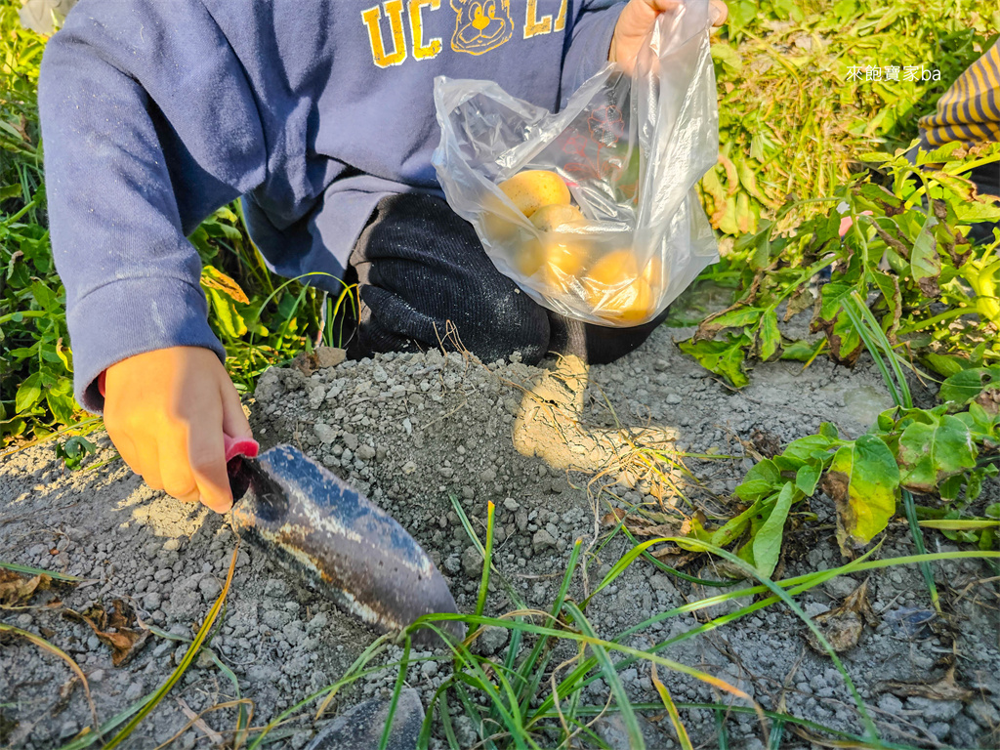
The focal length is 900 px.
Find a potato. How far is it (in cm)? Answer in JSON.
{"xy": [535, 190], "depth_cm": 67.9}
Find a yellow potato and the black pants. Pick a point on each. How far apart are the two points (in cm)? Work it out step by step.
Yellow potato: pixel (619, 288), depth ≈ 65.2 cm
Black pants: pixel (459, 295), depth ≈ 69.7 cm
Offset across the image ≈ 11.8 cm
Depth offset = 69.7 - 65.2 = 4.5 cm
Straight-line distance = √(offset across the image² + depth offset²) = √(11.8² + 4.5²) = 12.6 cm
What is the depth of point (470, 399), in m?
0.599
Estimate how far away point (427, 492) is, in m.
0.571
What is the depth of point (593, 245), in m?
0.657
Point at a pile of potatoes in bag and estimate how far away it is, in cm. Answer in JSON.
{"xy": [574, 253], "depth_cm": 65.8}
